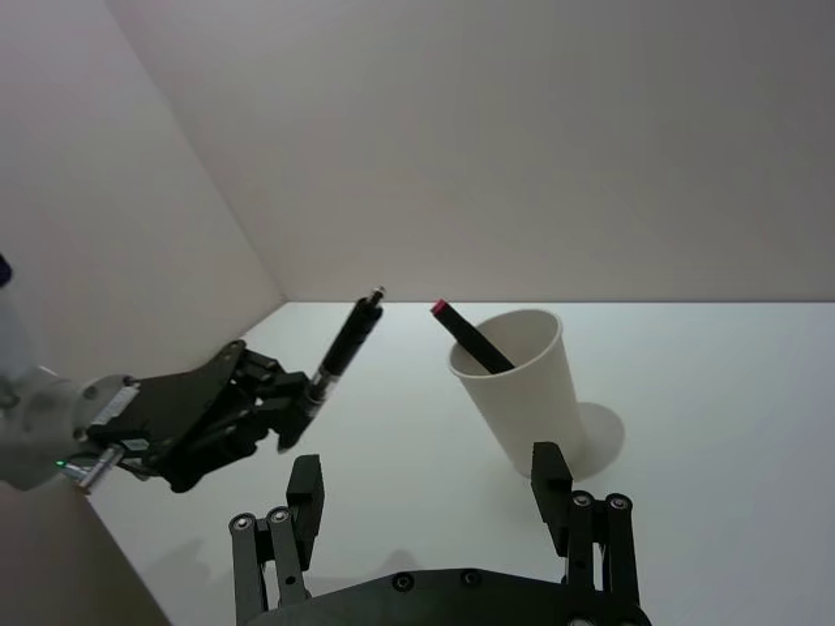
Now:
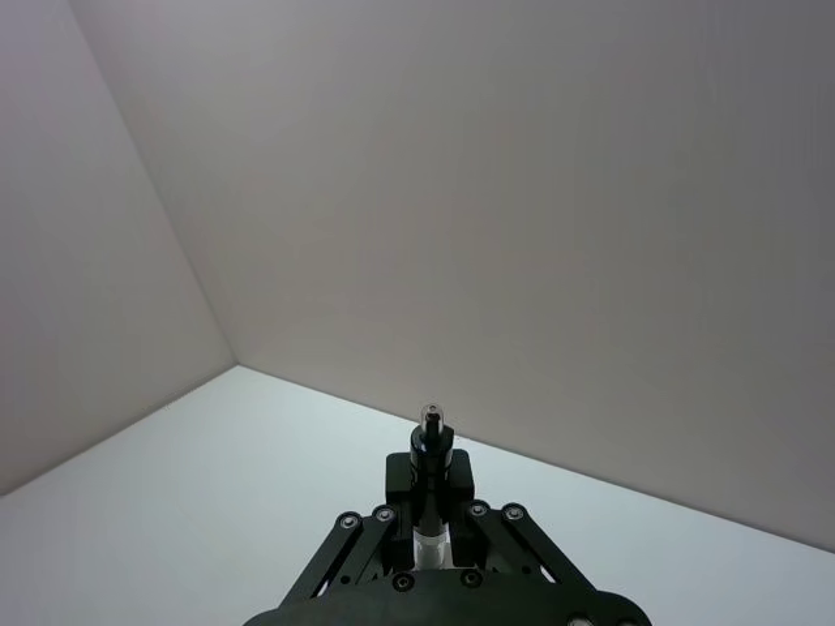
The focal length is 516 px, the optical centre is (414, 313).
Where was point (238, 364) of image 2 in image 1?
[287, 301]
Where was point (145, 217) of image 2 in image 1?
[194, 177]
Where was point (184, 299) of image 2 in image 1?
[236, 246]
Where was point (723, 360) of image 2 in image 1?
[684, 169]
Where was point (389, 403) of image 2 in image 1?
[429, 295]
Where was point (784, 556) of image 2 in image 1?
[749, 312]
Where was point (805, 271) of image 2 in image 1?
[727, 80]
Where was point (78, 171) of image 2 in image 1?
[136, 142]
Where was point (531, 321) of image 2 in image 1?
[538, 182]
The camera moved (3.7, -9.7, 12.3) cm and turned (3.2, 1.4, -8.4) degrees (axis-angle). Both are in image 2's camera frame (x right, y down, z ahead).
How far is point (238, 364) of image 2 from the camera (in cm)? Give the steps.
Match in image 1: (287, 301)
Lens distortion: small
With the camera's turn undone = (287, 301) rotated by (-3.2, -1.4, 8.4) degrees = (275, 310)
Disparity in y = 310 - 364 = -54 px
Pixels from centre = 310 - 313 = -3 px
Depth = (focal length * move down - pixels from centre * move ahead) / disparity = (516 * (-9.7) - (-3) * 12.3) / (-54) = (-5005.2 - (-36.9)) / (-54) = -4968.3 / (-54) = 92.0 cm
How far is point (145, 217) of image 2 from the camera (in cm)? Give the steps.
Match in image 1: (194, 177)
Lens distortion: small
With the camera's turn undone = (194, 177) rotated by (-3.2, -1.4, 8.4) degrees = (203, 175)
Disparity in x = 203 - 145 = 58 px
Pixels from centre = 203 - 414 = -211 px
Depth = (focal length * move right - pixels from centre * move ahead) / disparity = (516 * 3.7 - (-211) * 12.3) / 58 = (1909.2 - (-2595.3)) / 58 = 4504.5 / 58 = 77.7 cm
